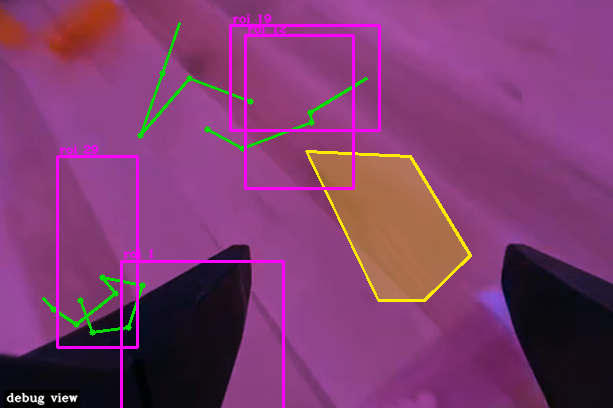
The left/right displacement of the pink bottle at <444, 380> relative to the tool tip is 2.5cm to the right.
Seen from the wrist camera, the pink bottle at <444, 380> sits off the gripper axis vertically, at 5.5cm down.
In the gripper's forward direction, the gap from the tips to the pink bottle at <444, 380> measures 2.0cm.
